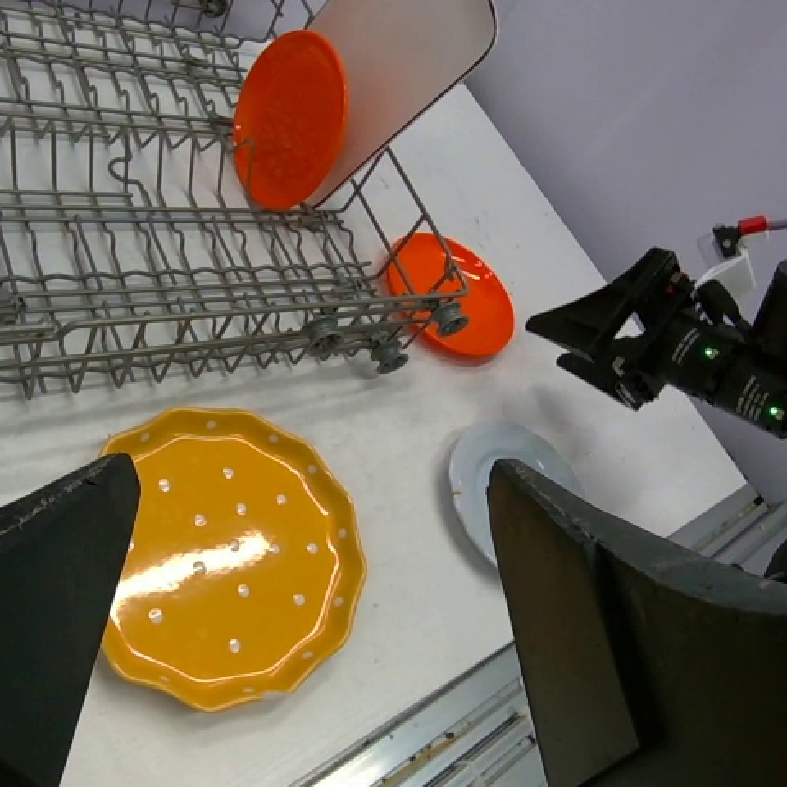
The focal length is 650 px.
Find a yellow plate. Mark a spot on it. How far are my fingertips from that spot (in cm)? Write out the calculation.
Where the fingertips would meet: pixel (308, 472), depth ≈ 14.9 cm
Yellow plate: pixel (243, 573), depth ≈ 41.9 cm
Ahead = object depth − fingertip depth = 41.9 − 14.9 = 27.0 cm
Right of the fingertips ≈ -5.2 cm
Down from the fingertips ≈ 9.6 cm
Distance = √(ahead² + right² + down²) = √(27.0² + (-5.2)² + 9.6²) = 29.1 cm
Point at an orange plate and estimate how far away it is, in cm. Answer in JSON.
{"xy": [291, 115], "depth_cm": 55.7}
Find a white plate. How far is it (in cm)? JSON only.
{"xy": [492, 441], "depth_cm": 56.8}
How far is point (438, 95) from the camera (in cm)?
50.3
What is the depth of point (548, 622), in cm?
10.7
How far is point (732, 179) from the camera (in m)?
0.737
